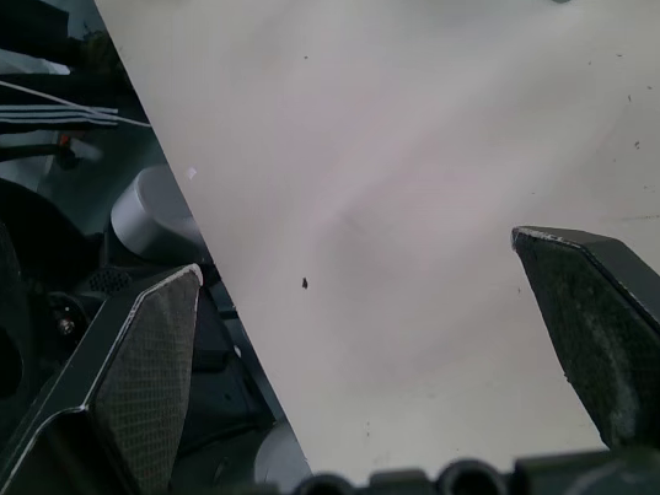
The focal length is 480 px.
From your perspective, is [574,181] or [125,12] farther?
[125,12]

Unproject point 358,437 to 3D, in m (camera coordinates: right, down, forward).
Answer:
(0.009, 0.059, 0.149)

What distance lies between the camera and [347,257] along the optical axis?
164 millimetres

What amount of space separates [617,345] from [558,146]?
0.303 ft

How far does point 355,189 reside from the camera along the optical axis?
0.169 meters

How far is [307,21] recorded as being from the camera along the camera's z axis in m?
0.200

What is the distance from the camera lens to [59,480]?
59 millimetres

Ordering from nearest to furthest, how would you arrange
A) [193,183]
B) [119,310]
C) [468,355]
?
1. [119,310]
2. [468,355]
3. [193,183]

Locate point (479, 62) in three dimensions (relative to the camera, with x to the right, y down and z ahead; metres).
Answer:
(0.052, -0.064, 0.163)

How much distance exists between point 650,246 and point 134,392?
0.132 m

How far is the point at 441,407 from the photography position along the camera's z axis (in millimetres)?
140

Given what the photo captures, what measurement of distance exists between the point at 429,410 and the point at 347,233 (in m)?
0.062

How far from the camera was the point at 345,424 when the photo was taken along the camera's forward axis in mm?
151

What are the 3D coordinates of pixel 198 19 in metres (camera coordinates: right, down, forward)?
(-0.066, -0.113, 0.231)

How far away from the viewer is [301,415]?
0.518 feet

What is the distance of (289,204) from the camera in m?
0.179

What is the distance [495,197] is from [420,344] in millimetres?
51

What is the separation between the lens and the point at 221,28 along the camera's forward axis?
22.1 centimetres

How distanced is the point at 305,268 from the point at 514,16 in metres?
0.114

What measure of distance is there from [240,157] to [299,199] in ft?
0.118

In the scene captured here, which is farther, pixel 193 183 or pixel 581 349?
pixel 193 183

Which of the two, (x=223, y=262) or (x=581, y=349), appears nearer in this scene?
(x=581, y=349)

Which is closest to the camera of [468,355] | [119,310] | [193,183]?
[119,310]
